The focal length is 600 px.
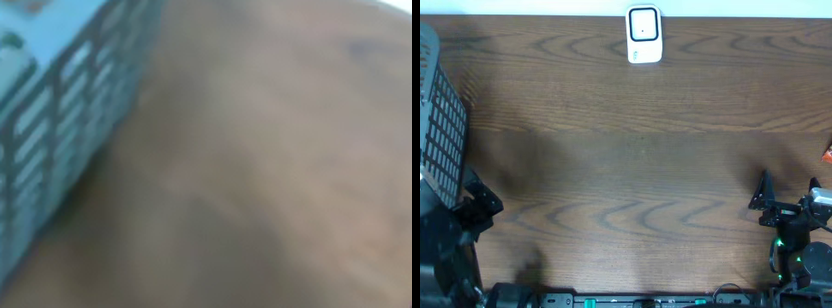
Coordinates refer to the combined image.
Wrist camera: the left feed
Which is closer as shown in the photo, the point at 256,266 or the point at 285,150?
the point at 256,266

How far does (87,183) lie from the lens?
0.470 m

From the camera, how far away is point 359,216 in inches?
20.01

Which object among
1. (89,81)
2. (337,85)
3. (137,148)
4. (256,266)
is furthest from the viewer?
(337,85)

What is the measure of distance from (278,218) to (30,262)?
0.637 feet

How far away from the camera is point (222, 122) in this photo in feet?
1.752

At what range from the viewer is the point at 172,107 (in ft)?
1.745

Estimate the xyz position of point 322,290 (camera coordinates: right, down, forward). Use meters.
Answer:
(0.082, 0.098, 0.464)

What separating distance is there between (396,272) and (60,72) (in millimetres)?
334

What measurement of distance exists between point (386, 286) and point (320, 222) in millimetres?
65

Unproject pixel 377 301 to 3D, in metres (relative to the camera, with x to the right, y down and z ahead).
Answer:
(0.122, 0.106, 0.469)

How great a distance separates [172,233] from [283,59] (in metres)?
0.225

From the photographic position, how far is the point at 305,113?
0.560 meters

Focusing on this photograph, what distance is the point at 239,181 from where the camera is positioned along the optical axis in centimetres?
50.2

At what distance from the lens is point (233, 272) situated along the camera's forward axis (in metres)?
0.456

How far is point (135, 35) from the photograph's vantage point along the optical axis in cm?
36.0

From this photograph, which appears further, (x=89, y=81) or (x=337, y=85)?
(x=337, y=85)

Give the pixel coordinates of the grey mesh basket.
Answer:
(58,139)
